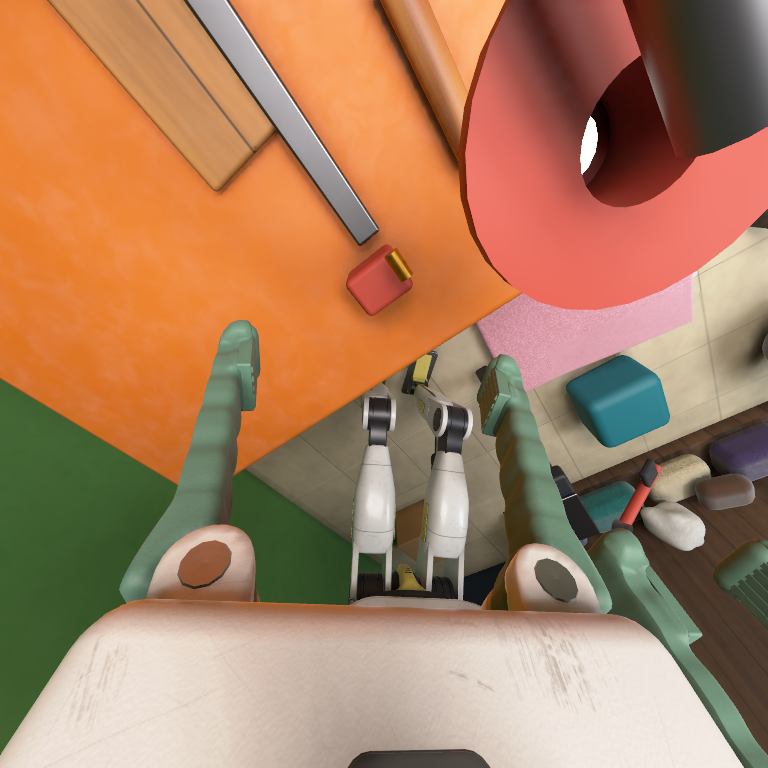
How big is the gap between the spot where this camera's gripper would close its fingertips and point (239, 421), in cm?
7.9

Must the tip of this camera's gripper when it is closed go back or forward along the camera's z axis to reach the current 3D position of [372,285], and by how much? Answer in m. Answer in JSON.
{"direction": "forward", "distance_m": 0.197}

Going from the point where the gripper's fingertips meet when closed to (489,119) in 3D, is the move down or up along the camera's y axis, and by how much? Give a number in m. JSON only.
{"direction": "up", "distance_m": 0.108}

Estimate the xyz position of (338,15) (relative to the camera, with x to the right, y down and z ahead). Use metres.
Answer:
(-0.045, -0.366, 0.308)

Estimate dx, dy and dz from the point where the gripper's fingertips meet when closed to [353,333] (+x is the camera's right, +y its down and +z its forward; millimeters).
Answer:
(-43, -68, 312)

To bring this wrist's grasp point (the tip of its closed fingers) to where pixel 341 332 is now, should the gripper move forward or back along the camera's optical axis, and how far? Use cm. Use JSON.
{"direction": "forward", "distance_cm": 31.0}

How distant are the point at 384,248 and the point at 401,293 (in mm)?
57

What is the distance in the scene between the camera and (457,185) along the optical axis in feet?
1.270

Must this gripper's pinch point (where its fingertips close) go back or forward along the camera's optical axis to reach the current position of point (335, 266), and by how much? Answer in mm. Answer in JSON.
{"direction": "forward", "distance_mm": 258}

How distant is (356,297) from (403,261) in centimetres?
8.8

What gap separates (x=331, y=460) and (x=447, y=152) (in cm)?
147.9

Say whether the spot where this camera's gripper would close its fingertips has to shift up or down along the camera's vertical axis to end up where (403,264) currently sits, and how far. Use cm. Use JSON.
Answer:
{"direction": "up", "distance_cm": 10.9}

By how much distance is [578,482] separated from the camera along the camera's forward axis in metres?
1.771

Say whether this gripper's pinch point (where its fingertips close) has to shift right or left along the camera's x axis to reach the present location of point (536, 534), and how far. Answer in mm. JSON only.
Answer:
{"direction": "right", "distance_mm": 47}

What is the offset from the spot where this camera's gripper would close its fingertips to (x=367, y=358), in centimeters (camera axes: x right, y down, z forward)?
(-2.2, -3.0, 33.6)

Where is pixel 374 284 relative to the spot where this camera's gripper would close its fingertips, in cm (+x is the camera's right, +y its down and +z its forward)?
(-0.7, -10.8, 19.7)

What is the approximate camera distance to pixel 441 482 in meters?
0.790

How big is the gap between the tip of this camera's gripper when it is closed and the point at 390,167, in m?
0.320

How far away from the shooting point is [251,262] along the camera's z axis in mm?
428

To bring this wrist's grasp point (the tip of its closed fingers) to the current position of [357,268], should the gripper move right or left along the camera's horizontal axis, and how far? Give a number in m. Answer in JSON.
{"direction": "left", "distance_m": 0.029}
